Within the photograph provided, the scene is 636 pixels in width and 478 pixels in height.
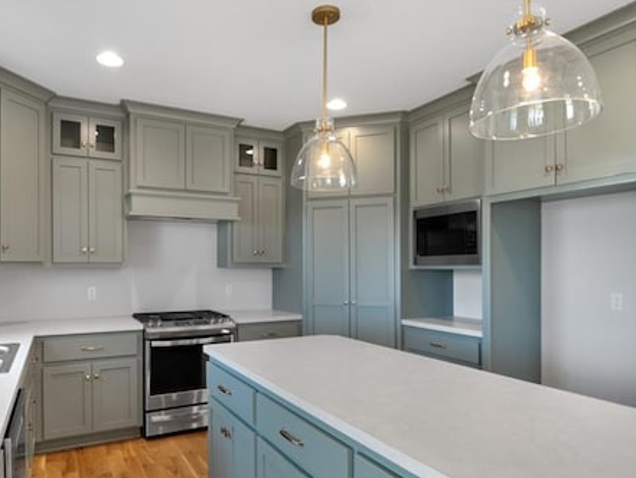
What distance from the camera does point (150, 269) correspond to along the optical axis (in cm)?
385

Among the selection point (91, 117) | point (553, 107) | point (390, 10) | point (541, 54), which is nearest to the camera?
point (541, 54)

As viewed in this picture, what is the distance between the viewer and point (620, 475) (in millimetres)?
963

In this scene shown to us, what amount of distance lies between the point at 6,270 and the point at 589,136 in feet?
13.1

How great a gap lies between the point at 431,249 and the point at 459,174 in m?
0.63

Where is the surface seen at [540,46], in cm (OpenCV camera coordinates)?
(63, -55, 139)

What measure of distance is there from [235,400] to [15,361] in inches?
42.3

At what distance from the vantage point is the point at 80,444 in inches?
118

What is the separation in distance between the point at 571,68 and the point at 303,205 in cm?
278

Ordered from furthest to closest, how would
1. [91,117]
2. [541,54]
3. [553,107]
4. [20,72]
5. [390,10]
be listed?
1. [91,117]
2. [20,72]
3. [390,10]
4. [553,107]
5. [541,54]

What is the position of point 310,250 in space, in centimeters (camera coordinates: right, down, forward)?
(-8, 11, 396)

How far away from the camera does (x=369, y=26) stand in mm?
2413

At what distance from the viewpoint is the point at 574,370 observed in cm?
310

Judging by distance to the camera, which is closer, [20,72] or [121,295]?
[20,72]

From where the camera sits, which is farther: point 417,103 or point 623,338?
point 417,103

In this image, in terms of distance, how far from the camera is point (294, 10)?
223 centimetres

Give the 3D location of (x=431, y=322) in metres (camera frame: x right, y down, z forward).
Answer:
(0.89, 0.68, 3.63)

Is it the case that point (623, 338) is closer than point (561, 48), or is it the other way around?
point (561, 48)

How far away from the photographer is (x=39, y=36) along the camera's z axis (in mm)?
2327

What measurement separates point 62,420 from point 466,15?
11.5ft

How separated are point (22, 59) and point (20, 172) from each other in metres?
0.74

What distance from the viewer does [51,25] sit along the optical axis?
2221 mm

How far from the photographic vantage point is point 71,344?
2.90m
